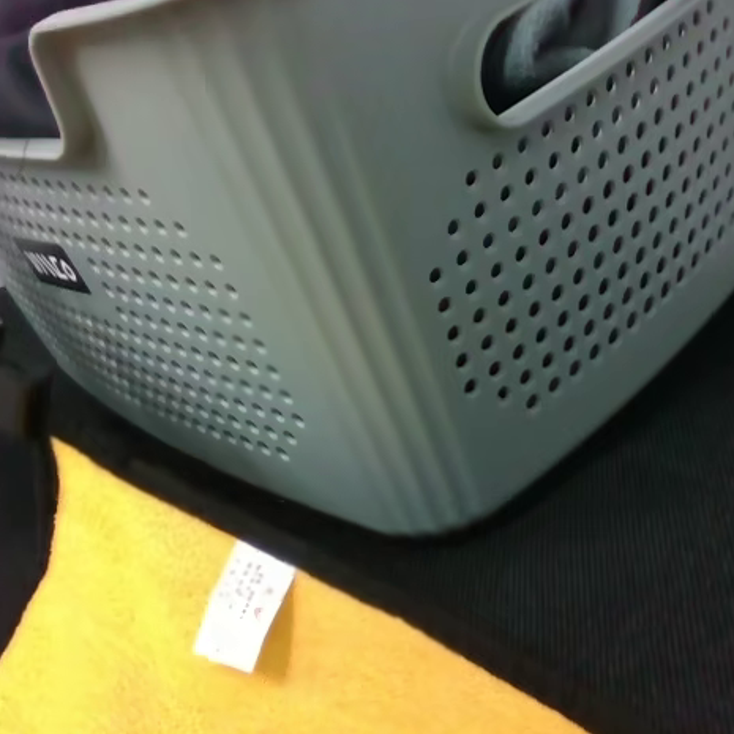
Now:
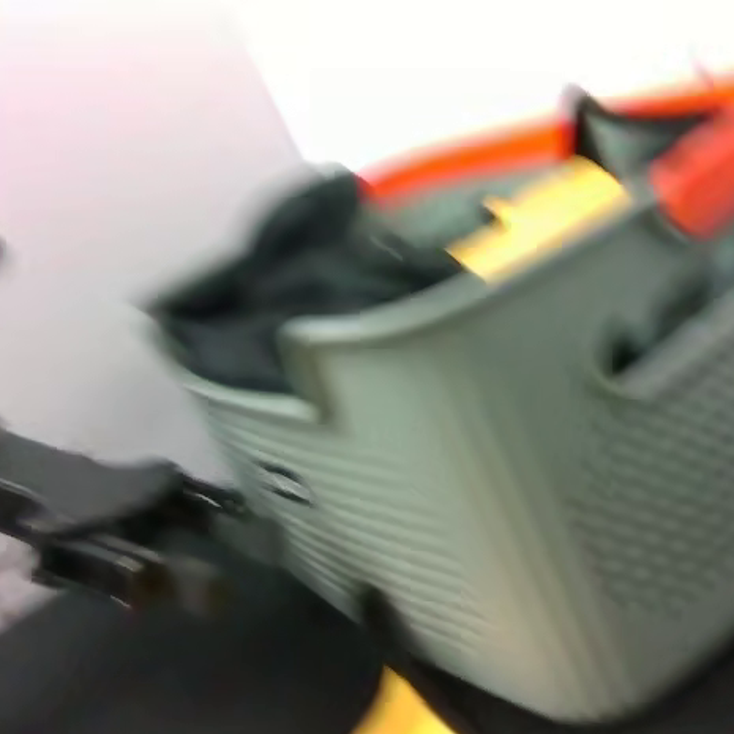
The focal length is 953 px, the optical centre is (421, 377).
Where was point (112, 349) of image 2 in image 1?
out of view
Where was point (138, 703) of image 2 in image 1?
out of view
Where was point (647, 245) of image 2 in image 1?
out of view
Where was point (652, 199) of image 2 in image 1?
out of view
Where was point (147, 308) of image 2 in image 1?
out of view
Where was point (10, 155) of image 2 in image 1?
out of view
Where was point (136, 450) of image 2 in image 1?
out of view
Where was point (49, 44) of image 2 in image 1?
out of view
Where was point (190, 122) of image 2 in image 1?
out of view
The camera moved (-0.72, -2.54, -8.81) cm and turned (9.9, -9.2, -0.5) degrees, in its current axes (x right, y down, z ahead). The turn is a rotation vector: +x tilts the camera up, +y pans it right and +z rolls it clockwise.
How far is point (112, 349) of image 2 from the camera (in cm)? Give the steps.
Same point in image 1: out of view, so can't triangulate
Depth: about 72.1 cm
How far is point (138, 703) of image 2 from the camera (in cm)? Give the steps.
Same point in image 1: out of view, so can't triangulate
Depth: about 52.5 cm
